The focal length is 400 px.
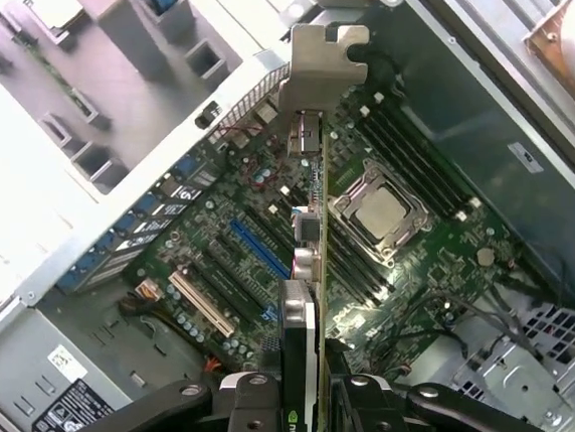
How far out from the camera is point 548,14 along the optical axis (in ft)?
1.477

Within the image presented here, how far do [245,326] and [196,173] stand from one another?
183mm

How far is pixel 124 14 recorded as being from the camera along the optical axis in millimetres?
296

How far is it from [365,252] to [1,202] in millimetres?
399

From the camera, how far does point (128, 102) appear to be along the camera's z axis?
1.379 ft

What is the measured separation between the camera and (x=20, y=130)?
421 millimetres

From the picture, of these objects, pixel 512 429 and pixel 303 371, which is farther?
pixel 303 371

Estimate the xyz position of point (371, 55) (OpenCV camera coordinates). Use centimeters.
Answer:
(7.9, -15.1, 37.8)

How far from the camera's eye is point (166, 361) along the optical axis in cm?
34.7

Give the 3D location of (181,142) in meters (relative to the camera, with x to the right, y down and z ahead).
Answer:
(-0.070, -0.048, 0.261)

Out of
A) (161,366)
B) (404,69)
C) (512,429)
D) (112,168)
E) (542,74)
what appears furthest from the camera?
(542,74)

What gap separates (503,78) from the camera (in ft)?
0.888

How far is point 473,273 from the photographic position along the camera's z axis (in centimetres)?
42.6

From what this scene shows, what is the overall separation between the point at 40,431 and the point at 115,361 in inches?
2.46

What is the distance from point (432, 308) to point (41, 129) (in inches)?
18.21

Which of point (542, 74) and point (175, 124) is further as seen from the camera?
point (542, 74)

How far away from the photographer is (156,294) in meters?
0.389

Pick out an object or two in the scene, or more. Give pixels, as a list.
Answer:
- gpu [310, 283]
